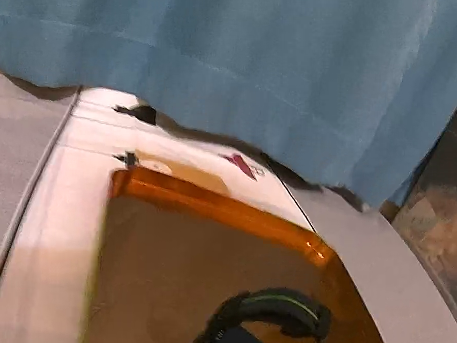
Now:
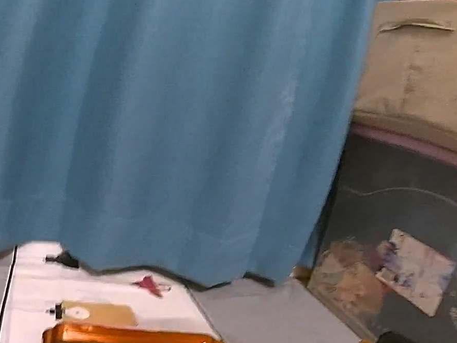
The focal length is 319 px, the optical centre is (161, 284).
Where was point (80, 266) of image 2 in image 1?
[159, 123]
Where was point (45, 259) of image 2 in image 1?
[115, 109]
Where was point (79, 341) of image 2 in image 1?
[156, 198]
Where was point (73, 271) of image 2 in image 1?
[149, 126]
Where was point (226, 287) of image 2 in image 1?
[319, 194]
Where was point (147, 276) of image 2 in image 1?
[237, 154]
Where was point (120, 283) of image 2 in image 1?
[207, 151]
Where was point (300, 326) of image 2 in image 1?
[392, 261]
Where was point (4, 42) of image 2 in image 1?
out of view
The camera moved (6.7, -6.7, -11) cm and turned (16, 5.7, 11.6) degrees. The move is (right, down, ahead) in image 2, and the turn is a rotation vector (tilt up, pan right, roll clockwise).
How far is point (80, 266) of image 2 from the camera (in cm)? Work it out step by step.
In image 1: (159, 123)
Lens distortion: too large to triangulate
Depth by eye ≈ 57.9 cm
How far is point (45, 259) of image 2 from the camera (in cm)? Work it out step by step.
In image 1: (115, 109)
Lens distortion: too large to triangulate
Depth by eye ≈ 56.4 cm
